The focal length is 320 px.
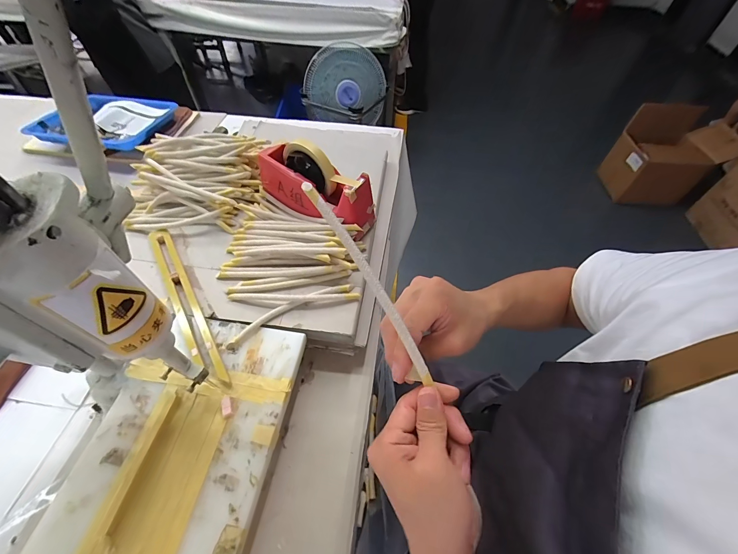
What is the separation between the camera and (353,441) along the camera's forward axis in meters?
0.407

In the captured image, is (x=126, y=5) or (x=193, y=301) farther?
(x=126, y=5)

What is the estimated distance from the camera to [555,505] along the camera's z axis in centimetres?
24.9

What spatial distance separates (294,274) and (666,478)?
421 millimetres

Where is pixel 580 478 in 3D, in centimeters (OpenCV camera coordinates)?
(15.8, 15.0, 23.6)

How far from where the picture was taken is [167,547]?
0.978 feet

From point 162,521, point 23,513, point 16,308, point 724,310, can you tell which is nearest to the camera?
point 16,308

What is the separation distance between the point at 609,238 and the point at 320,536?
7.278 ft

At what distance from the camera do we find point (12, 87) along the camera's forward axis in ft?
5.279

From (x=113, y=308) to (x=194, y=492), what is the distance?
0.732 ft

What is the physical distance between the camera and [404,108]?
6.992 ft

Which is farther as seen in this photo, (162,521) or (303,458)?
(303,458)

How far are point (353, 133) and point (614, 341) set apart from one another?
67.8cm

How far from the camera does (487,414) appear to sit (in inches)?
19.43

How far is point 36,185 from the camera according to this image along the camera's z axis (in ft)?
0.622

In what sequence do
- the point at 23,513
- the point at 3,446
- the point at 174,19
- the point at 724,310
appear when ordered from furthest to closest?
the point at 174,19, the point at 3,446, the point at 23,513, the point at 724,310

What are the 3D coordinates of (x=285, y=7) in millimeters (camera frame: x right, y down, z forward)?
(-375, -1213, 1418)

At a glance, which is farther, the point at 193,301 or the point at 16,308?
the point at 193,301

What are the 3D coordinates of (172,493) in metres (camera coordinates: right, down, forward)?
(-0.200, 0.221, 0.322)

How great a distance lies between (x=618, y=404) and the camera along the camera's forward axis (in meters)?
0.240

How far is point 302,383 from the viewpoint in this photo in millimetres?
452

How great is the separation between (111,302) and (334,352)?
0.976 ft

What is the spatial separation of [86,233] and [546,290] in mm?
443
